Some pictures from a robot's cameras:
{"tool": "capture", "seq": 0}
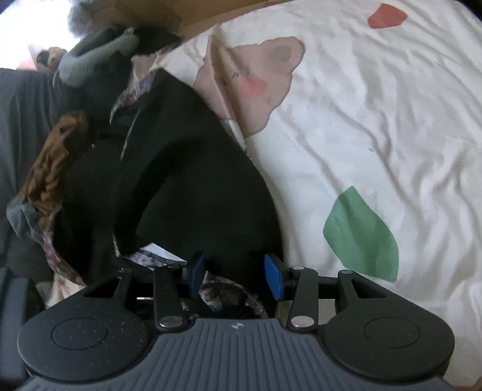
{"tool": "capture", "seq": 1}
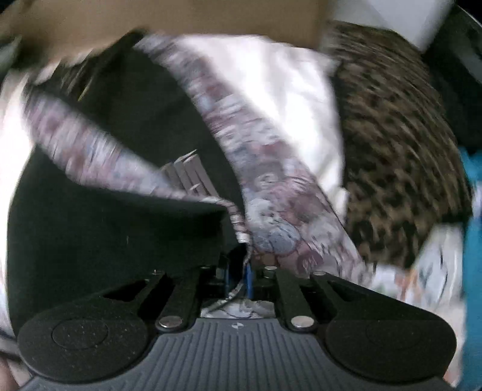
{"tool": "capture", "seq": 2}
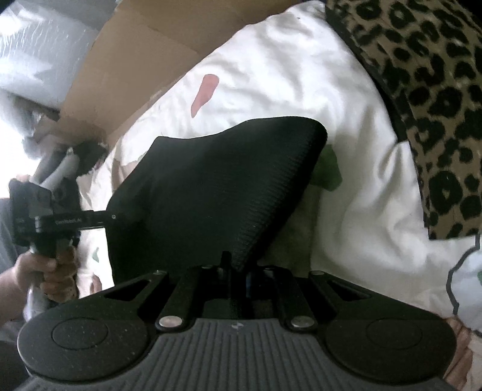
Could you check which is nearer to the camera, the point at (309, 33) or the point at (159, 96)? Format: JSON {"result": "point at (309, 33)"}
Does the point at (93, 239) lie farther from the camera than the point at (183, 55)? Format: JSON {"result": true}
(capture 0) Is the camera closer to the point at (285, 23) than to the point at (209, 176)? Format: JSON {"result": false}
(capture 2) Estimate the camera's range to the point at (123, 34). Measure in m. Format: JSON {"result_m": 0.301}
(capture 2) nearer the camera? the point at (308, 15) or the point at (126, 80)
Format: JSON {"result": "point at (308, 15)"}
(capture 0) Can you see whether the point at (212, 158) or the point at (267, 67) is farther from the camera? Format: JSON {"result": "point at (267, 67)"}
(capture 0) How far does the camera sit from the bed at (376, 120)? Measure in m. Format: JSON {"result_m": 0.172}
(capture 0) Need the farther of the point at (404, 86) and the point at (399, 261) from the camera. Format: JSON {"result": "point at (404, 86)"}
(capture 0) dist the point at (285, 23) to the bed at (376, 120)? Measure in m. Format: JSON {"result_m": 0.236}
